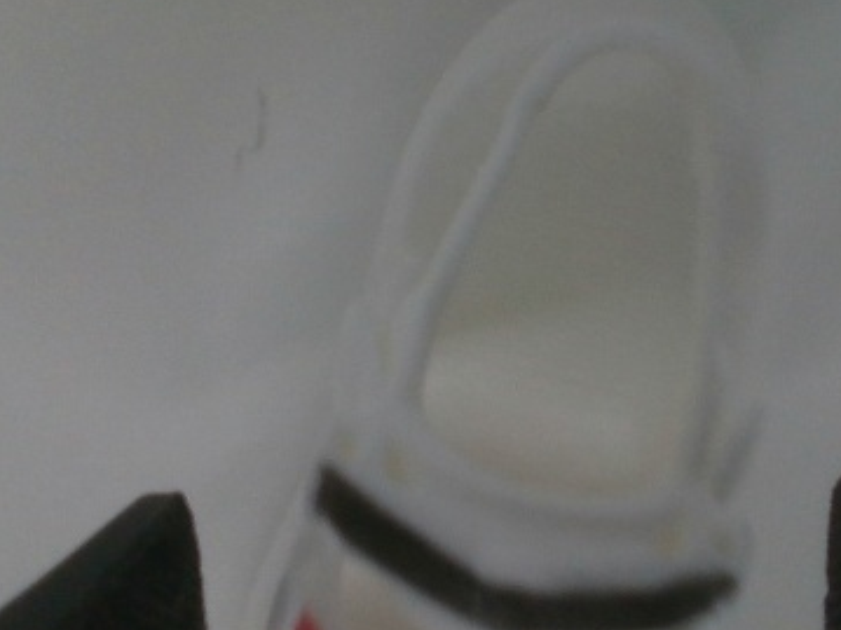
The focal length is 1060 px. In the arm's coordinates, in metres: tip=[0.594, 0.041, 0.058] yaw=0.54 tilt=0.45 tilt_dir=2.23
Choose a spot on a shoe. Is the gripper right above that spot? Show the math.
Shoe: at (551, 387)
Spot straight below the gripper: (527, 552)
Gap right in the picture ≈ 0.004 m
Gap up in the picture ≈ 0.018 m
Picture right, in the arm's axes = (cos(yaw), sin(yaw)) = (cos(0.54), sin(0.54)) = (0.858, 0.514)
Picture up, in the arm's axes = (-sin(yaw), cos(yaw)) = (-0.514, 0.858)
Move = gap right * picture right + gap up * picture up = 0.004 * (0.858, 0.514) + 0.018 * (-0.514, 0.858) = (-0.006, 0.017) m
Target = tip + move = (0.594, 0.041) + (-0.006, 0.017) = (0.588, 0.058) m
Distance to move = sqrt((-0.006)^2 + 0.017^2) = 0.018 m
Lined up (within 0.02 m)? 0.018 < 0.02, so yes
